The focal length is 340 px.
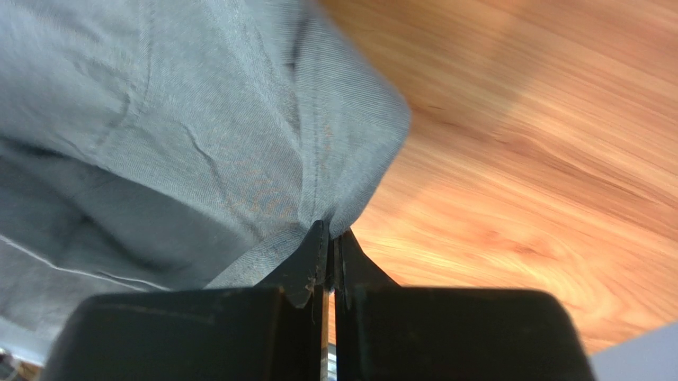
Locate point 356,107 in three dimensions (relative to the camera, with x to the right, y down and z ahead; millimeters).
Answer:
(9, -34, 141)

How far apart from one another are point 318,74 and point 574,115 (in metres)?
0.105

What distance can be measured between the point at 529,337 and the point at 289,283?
58 mm

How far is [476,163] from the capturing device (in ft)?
0.531

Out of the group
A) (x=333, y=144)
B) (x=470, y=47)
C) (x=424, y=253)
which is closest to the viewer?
(x=470, y=47)

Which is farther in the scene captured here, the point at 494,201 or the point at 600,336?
the point at 600,336

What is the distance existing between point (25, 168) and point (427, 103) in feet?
0.800

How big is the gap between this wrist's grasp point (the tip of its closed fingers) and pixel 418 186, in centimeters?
5.7

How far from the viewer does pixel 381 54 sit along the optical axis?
0.138 meters

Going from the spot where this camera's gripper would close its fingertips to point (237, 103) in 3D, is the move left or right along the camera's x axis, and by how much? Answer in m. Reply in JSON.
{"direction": "left", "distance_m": 0.046}

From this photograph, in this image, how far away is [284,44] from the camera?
0.137 meters

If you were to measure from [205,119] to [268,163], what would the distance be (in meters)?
0.038

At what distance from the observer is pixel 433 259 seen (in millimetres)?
214

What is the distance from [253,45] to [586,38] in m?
0.124

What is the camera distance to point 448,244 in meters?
0.202

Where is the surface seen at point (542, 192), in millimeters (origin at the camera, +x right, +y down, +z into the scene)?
(100, 1, 164)

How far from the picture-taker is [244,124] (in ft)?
0.550

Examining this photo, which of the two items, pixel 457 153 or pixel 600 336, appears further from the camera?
pixel 600 336

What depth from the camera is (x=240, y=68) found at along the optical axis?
0.152m

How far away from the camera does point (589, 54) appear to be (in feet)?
0.398

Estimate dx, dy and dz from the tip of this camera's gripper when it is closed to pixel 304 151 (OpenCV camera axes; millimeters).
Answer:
(-14, -35, 16)

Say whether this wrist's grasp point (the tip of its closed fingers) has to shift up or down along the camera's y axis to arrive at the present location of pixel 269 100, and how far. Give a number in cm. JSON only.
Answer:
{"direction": "up", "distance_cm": 5.8}

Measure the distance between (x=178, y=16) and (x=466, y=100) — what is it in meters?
0.127

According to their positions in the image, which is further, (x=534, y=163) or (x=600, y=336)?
(x=600, y=336)

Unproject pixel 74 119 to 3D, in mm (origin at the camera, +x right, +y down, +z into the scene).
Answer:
(-143, -39, 185)

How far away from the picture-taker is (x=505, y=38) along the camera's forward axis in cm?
12.4

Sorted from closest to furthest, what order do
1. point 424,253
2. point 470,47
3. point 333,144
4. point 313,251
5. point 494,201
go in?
point 313,251 → point 470,47 → point 333,144 → point 494,201 → point 424,253
